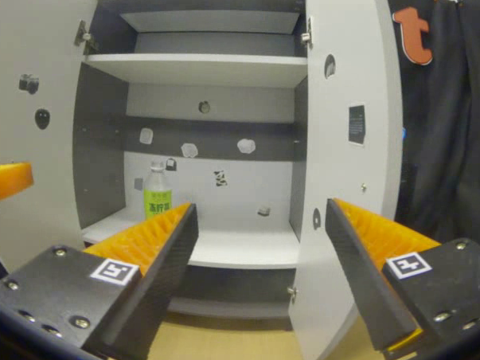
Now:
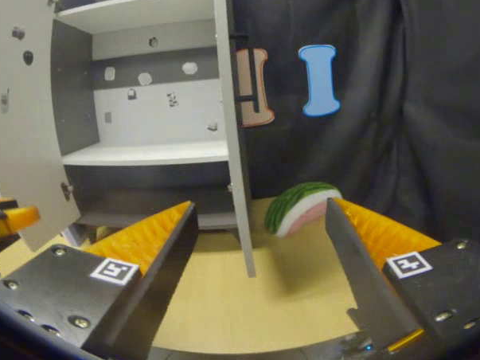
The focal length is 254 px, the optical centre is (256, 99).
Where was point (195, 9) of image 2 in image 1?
[270, 77]
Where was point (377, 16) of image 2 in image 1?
[447, 92]
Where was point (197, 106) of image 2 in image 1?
[249, 190]
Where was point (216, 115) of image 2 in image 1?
[271, 201]
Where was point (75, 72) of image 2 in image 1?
[103, 126]
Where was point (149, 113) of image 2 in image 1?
[189, 189]
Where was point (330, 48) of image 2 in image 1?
hidden
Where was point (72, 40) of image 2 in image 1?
[103, 88]
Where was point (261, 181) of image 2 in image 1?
hidden
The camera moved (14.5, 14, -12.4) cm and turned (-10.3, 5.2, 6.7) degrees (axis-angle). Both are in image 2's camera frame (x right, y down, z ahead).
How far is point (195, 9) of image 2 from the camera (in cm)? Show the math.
In image 1: (270, 77)
Lens distortion: too large to triangulate
Estimated depth ≈ 68.9 cm
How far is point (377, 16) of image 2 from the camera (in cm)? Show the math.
In image 1: (447, 92)
Lens distortion: too large to triangulate
Estimated depth ≈ 98.4 cm
